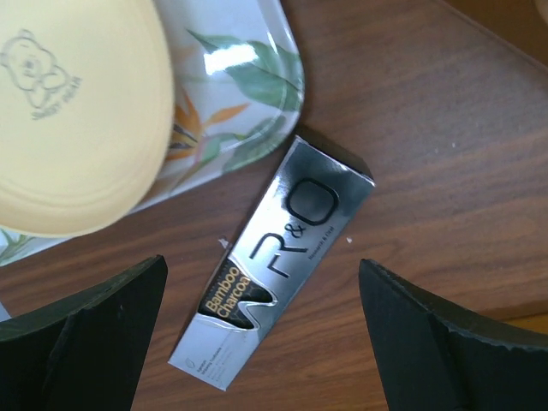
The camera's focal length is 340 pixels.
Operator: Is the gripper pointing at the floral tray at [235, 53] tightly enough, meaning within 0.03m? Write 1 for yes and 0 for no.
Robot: 0
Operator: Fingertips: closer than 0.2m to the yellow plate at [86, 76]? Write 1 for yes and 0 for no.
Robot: 1
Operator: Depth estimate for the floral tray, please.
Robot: about 0.187m
